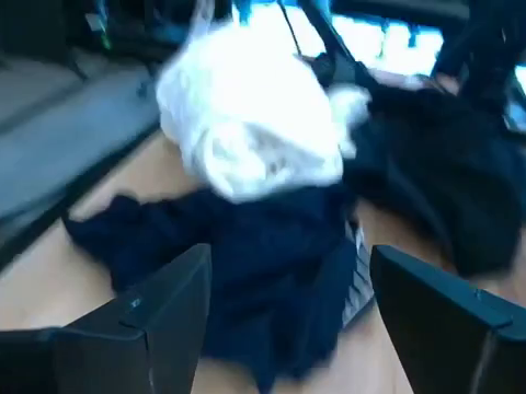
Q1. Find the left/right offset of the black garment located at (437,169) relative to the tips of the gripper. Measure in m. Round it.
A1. Right 0.13 meters

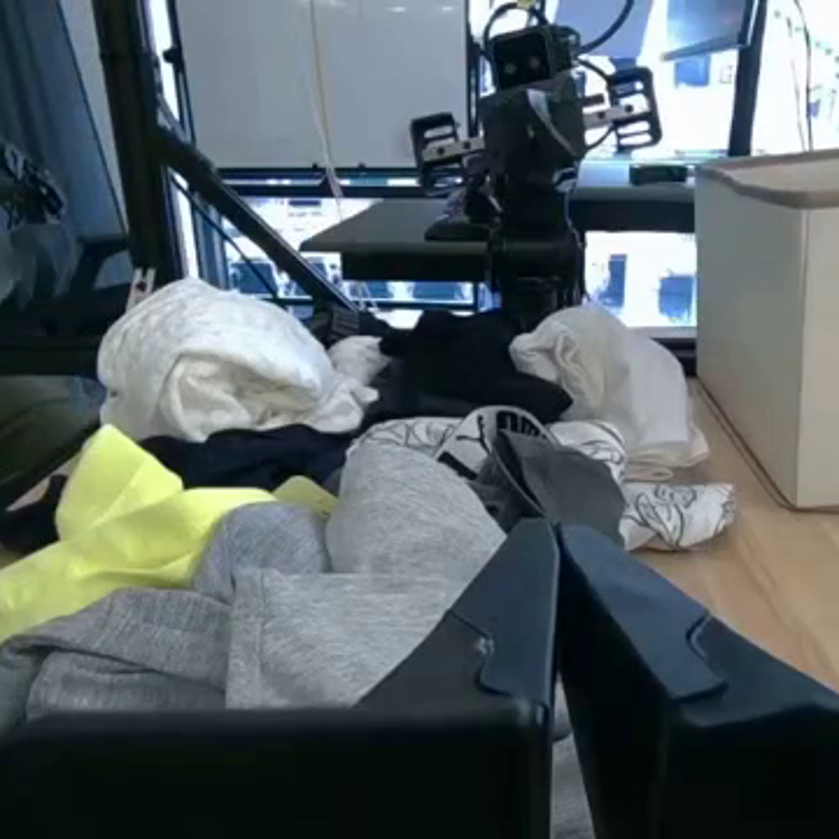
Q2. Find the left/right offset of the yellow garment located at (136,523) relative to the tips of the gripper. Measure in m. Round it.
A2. Left 0.14 meters

